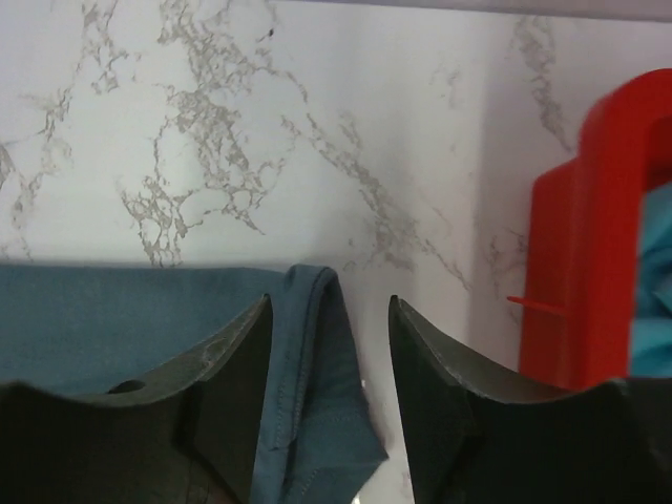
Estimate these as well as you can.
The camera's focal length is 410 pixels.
Query: Estimate, in the real 3D scene, the distance from the spot at pixel <381, 354> to the red bin at <588, 242>.
Result: approx. 10.3 cm
Query: For the red bin at <588, 242> and the spot at pixel <628, 64>, which is farther from the camera?
Result: the spot at pixel <628, 64>
Query: Depth estimate for the spot at pixel <328, 347>, please.
Result: approx. 18.5 cm
Query: The spot at pixel <108, 273> and the spot at pixel <575, 184>: which of them is farther from the lens?
Result: the spot at pixel <108, 273>
Query: From where this photo was taken, how far away is the spot at pixel <381, 354>?
Result: approx. 19.3 cm
Query: Can you tell if the spot at pixel <50, 225> is more than 30 cm away from the camera?
Result: no
